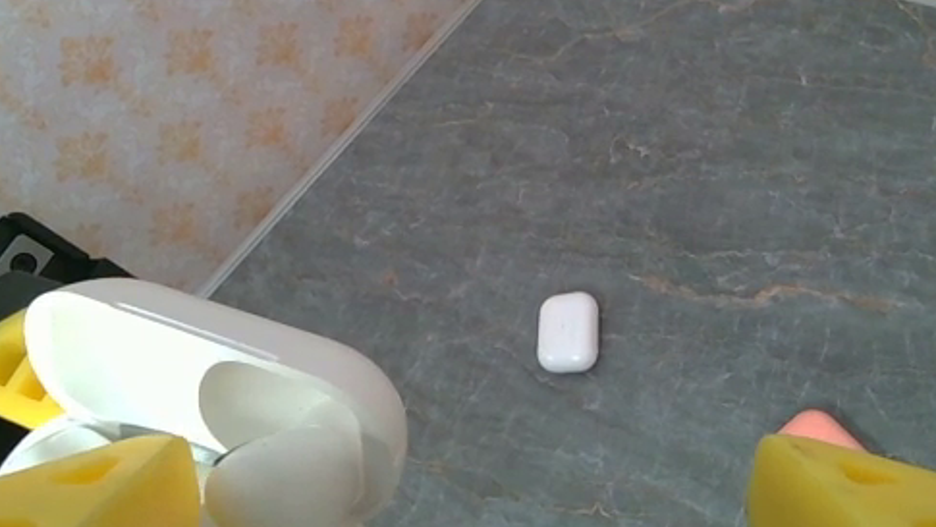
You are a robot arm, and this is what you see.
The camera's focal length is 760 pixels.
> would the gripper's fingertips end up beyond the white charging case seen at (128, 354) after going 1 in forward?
Yes.
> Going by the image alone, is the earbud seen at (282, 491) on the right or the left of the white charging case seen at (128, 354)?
Right.
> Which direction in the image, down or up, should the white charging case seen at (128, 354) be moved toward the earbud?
Down.
